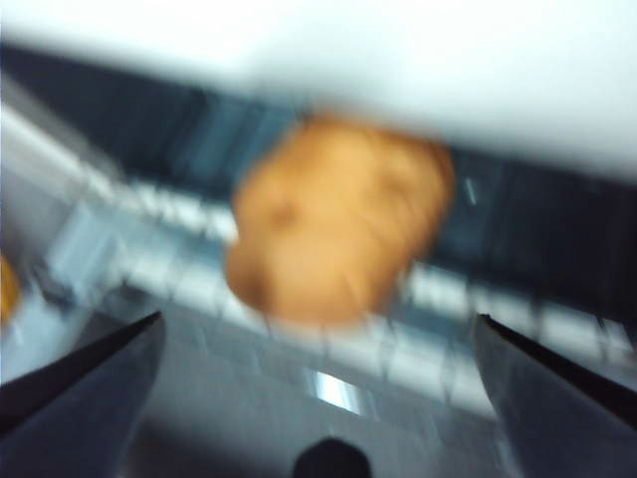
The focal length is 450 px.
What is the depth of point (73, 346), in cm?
26.5
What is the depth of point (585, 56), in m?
0.07
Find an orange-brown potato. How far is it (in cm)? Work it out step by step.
Position in the image: (336, 211)
Edges: (310, 325), (361, 124)
Size in pixels = sqrt((361 - 310)^2 + (325 - 124)^2) = 207 px
Real size ≈ 6.1 cm
Depth = focal length * real size / size in pixels = 450 * 6.1 / 207 = 13.3 cm
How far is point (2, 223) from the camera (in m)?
0.30
